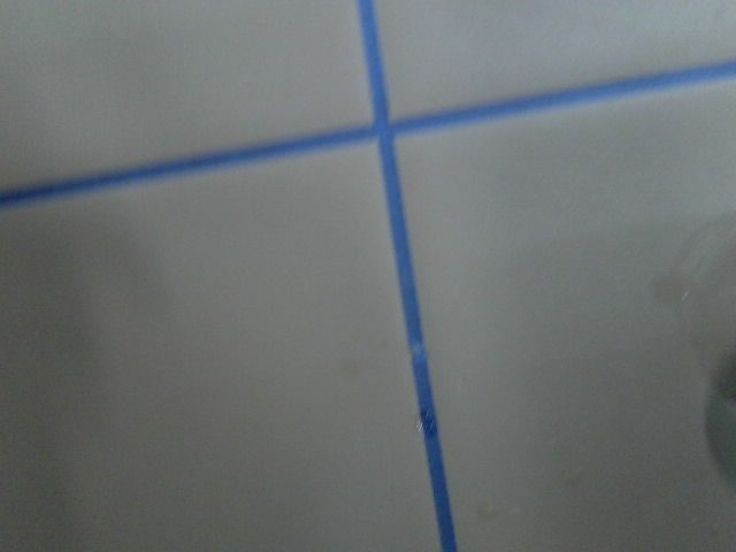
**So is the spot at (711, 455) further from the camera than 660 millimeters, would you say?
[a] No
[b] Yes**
a

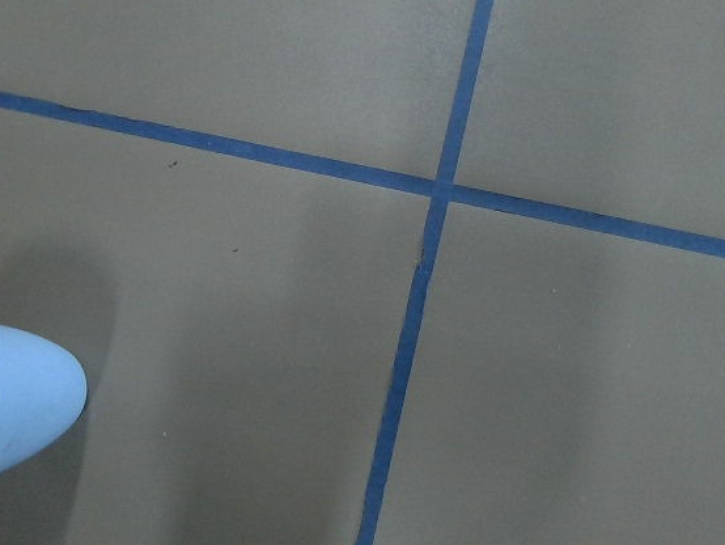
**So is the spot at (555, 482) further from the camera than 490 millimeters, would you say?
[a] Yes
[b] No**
b

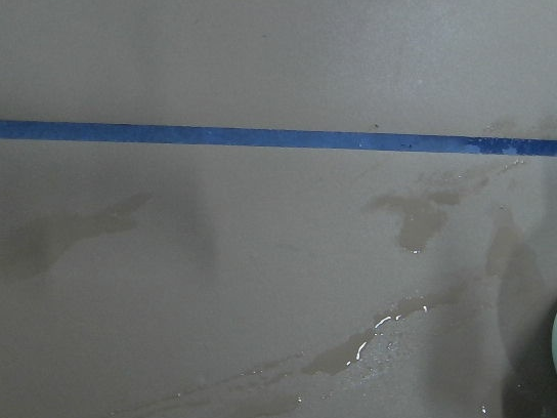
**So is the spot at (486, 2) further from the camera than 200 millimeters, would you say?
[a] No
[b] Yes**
b

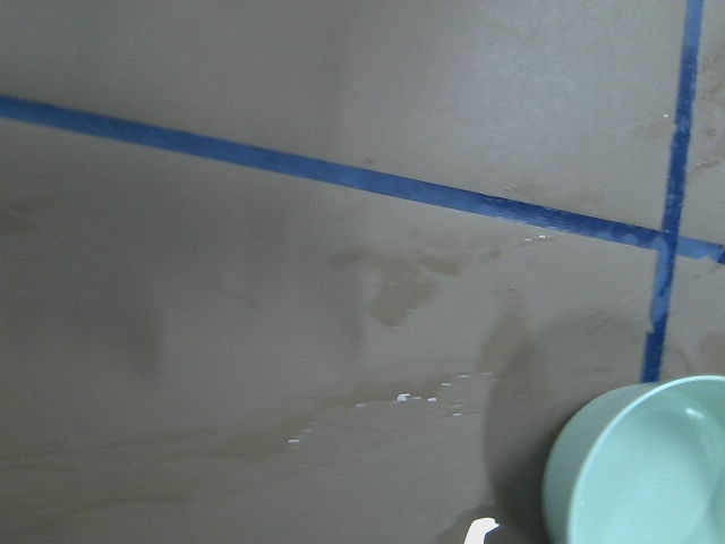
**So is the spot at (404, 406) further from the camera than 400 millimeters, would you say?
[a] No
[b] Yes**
a

